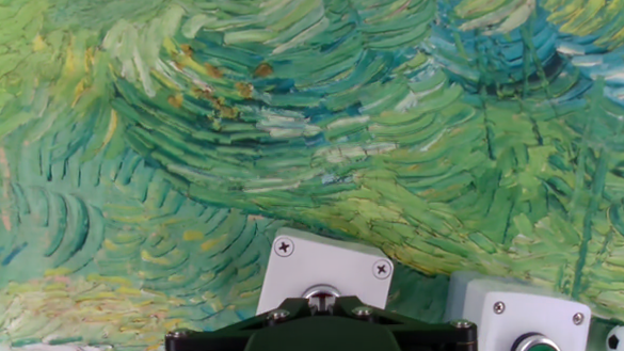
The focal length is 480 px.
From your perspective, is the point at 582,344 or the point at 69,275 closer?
the point at 582,344

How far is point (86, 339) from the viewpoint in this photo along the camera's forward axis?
14.19 inches

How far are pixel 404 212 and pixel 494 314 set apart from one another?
101 millimetres

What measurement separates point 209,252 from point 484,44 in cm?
26.2

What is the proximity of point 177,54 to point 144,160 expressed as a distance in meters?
0.082

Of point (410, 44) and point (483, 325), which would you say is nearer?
point (483, 325)

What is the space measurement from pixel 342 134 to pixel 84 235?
0.674 ft

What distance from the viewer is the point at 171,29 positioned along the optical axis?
1.190 feet

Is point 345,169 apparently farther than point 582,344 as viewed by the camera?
Yes

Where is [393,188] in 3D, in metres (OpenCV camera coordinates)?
(0.062, 0.010, 0.367)

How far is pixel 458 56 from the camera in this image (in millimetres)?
368

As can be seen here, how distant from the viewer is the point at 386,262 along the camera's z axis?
0.286 metres

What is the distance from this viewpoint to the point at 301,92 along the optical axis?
36.5cm

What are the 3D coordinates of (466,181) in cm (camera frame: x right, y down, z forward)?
(11.9, 0.5, 36.8)

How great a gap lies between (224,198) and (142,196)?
0.198ft

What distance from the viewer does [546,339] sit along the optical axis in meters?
0.287

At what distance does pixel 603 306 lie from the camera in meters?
0.370

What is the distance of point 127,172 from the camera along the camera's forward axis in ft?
1.187

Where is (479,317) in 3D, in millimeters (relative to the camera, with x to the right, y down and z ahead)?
(106, 89, 301)

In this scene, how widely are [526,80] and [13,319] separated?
42.4 cm

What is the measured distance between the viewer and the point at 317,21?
0.365 m
